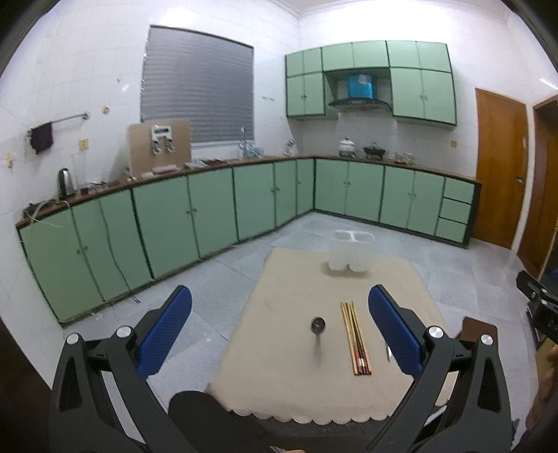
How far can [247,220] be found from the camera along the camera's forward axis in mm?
2018

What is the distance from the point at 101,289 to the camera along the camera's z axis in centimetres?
102.7

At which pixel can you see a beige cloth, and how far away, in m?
[296,383], 0.337 m

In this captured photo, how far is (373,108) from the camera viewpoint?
2299mm

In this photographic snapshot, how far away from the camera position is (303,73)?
2466 millimetres

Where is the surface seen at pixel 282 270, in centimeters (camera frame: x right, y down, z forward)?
(0.8, 14.4, 72.6)

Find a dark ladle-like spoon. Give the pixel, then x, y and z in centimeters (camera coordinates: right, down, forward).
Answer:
[318,326], at (9.2, 23.5, 47.4)

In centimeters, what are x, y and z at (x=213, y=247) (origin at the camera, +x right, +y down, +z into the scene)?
(-57.4, 16.1, 178.9)

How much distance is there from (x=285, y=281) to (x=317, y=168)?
7.717ft

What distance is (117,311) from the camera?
1.068 meters

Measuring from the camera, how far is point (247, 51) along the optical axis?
6.584 ft

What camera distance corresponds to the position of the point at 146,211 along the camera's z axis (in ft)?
4.080

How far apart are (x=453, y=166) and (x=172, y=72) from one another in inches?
133.52

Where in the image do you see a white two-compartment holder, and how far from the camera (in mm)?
(351, 252), 682 mm

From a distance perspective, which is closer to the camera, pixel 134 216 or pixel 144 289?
pixel 134 216

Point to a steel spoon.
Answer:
(389, 352)

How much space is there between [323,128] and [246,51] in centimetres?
165.5

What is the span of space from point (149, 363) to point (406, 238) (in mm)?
2522

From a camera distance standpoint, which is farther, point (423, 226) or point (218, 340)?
point (423, 226)

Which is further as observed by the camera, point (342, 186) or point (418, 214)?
point (342, 186)

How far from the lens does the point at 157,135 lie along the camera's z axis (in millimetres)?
1338
